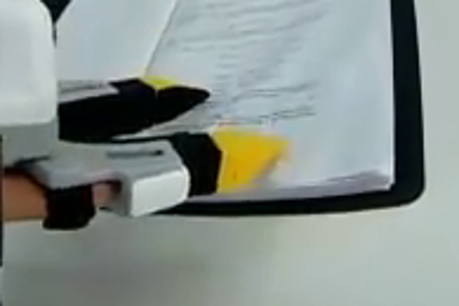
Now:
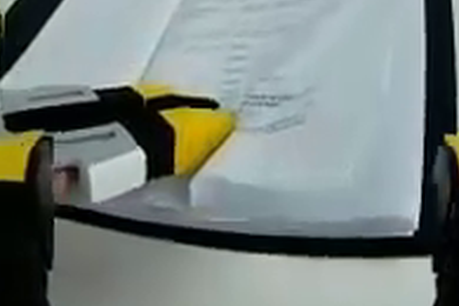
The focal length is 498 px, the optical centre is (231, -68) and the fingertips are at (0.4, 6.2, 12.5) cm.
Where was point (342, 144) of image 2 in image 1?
[325, 127]
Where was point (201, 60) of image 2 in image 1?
[195, 58]
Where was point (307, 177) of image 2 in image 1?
[296, 155]
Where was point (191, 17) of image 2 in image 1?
[184, 24]
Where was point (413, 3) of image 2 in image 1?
[380, 6]
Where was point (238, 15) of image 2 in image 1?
[225, 20]
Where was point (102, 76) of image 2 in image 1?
[111, 73]
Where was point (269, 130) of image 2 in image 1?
[262, 120]
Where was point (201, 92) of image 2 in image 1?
[198, 85]
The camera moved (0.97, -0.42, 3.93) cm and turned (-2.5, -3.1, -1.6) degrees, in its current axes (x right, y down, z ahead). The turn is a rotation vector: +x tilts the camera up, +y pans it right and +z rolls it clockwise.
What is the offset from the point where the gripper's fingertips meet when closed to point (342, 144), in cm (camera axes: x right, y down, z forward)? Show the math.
In image 1: (325, 127)
Lens distortion: too large to triangulate
Estimated depth: about 21.1 cm
Right of the camera: about 5.1 cm
Down from the camera: about 9.8 cm
Offset = (right, down, depth) - fingertips = (5.1, 9.8, 21.1) - (0.4, 6.2, 12.5) = (4.7, 3.6, 8.6) cm
Between the fingers? no
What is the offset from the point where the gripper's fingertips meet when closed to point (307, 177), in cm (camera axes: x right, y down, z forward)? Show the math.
In image 1: (296, 155)
Lens distortion: too large to triangulate
Estimated depth: about 20.2 cm
Right of the camera: about 3.4 cm
Down from the camera: about 11.0 cm
Offset = (right, down, depth) - fingertips = (3.4, 11.0, 20.2) - (0.4, 6.2, 12.5) = (3.0, 4.8, 7.7) cm
Between the fingers? no
